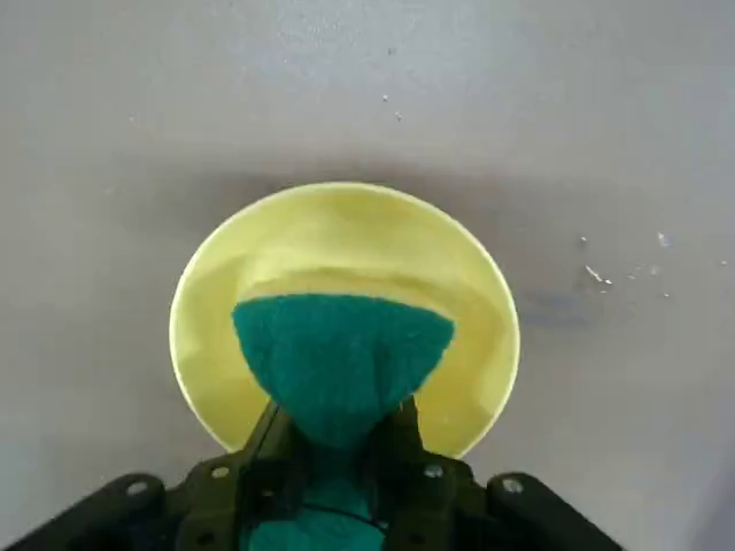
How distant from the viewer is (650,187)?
0.573 ft

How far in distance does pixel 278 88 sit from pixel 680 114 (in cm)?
15.0

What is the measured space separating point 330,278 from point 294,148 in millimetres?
53

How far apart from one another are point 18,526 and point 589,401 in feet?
0.985

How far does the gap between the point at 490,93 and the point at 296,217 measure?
8.5 centimetres

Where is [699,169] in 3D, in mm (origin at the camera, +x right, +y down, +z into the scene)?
(129, -43, 172)

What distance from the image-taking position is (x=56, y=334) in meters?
0.196

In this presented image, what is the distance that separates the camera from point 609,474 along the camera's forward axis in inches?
8.85

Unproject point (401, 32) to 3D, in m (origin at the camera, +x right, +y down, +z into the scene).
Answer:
(0.011, -0.087, 0.156)

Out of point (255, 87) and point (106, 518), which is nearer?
point (106, 518)

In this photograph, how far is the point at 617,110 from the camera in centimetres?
16.5

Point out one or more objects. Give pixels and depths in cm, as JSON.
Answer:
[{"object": "sponge", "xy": [343, 355], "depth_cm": 12.2}, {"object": "yellow bowl", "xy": [459, 288], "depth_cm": 15.6}]

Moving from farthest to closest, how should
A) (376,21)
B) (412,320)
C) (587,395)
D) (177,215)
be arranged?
(587,395), (177,215), (376,21), (412,320)

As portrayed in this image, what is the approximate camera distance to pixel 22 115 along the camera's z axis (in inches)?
6.48

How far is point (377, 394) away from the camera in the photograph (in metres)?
0.122

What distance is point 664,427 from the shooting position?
215mm

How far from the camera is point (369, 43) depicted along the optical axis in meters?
0.157

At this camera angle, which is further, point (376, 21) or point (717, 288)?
point (717, 288)
